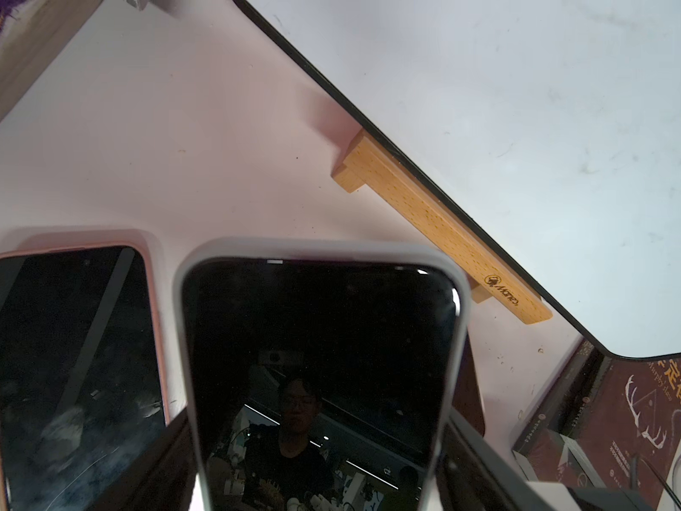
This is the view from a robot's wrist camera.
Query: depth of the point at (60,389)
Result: about 13.6 cm
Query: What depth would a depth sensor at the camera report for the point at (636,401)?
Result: about 33.3 cm
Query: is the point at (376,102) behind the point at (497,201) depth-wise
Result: no
